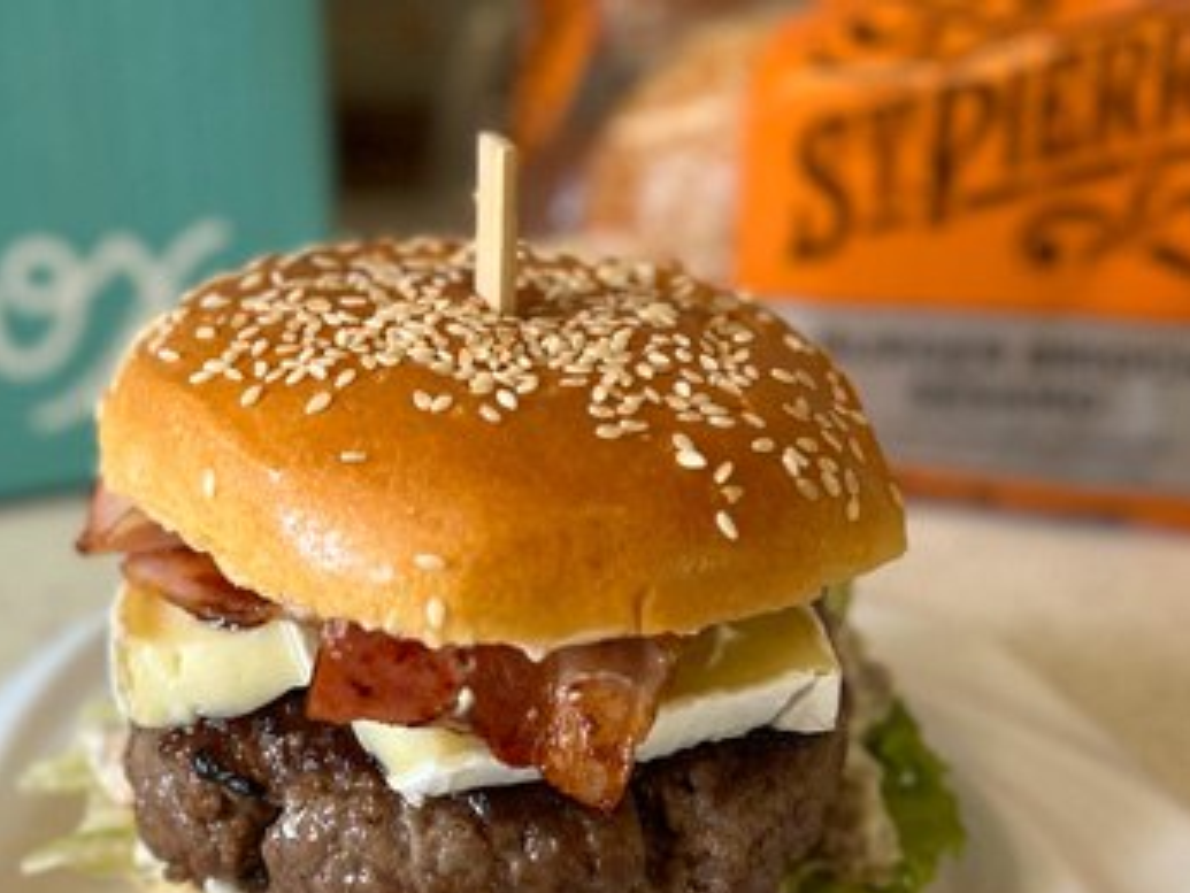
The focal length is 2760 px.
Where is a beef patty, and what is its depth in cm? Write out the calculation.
Position in the image: (477, 846)
Endpoints: (139, 832), (795, 860)
Size in the image = √((795 - 139)² + (860 - 832)²) = 657 px
Physical size ≈ 8.7 cm
Depth = focal length · physical size / size in the image = 2760 · 8.7 / 657 = 36.5 cm
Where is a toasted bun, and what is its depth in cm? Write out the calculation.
Position in the image: (494, 449)
Endpoints: (101, 408), (895, 491)
Size in the image = √((895 - 101)² + (491 - 408)²) = 798 px
Physical size ≈ 10.4 cm
Depth = focal length · physical size / size in the image = 2760 · 10.4 / 798 = 36.0 cm
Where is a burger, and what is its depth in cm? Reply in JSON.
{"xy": [494, 667], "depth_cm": 36.0}
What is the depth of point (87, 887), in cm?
42.1
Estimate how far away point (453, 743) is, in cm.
35.9
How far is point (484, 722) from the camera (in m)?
0.36
